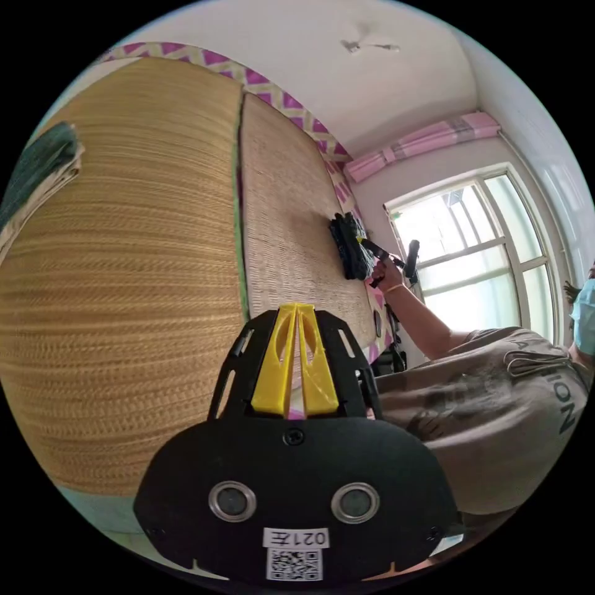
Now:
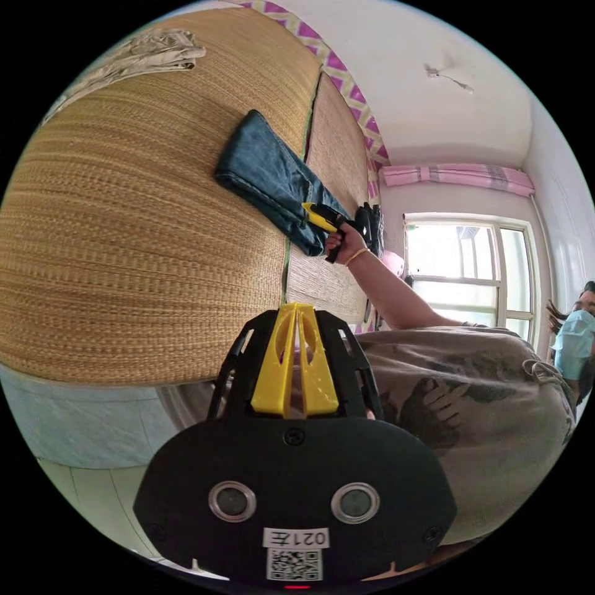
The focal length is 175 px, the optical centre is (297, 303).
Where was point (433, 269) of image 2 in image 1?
[434, 251]
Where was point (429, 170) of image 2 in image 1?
[392, 149]
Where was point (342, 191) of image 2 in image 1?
[303, 214]
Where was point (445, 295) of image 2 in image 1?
[456, 273]
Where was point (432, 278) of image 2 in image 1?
[437, 260]
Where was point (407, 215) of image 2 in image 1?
[387, 204]
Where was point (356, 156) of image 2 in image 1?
[311, 166]
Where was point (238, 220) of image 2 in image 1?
[173, 330]
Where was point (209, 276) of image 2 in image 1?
[164, 401]
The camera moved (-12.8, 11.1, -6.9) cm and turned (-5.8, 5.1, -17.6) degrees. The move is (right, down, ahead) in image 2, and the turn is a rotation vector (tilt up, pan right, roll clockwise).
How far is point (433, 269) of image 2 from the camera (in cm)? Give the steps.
In image 1: (434, 251)
Lens distortion: too large to triangulate
Depth ≈ 160.1 cm
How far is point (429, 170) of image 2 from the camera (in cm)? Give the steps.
In image 1: (392, 149)
Lens distortion: too large to triangulate
Depth ≈ 127.1 cm
